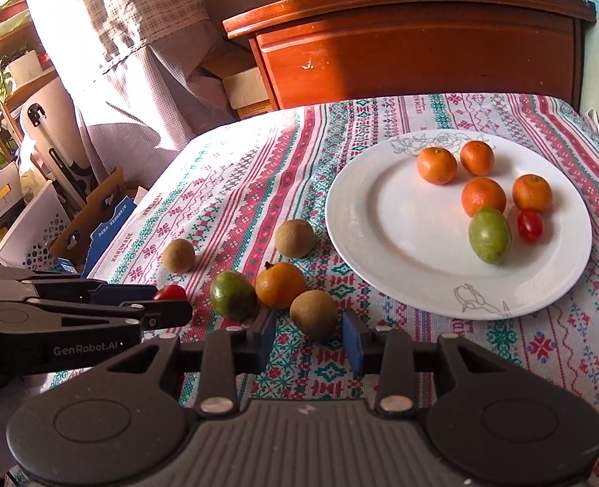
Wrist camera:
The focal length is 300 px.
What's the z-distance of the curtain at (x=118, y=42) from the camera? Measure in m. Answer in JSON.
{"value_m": 0.407}
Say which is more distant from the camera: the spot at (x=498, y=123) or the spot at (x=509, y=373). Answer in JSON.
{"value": "spot at (x=498, y=123)"}
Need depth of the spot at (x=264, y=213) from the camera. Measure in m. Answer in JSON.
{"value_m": 0.268}
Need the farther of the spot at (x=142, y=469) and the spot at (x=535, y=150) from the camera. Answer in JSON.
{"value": "spot at (x=535, y=150)"}
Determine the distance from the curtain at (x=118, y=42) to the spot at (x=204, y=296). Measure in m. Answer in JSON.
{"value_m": 0.537}
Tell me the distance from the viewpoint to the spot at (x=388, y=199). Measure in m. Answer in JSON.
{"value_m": 0.229}
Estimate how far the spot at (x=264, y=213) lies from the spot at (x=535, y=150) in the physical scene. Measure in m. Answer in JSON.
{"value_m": 0.278}
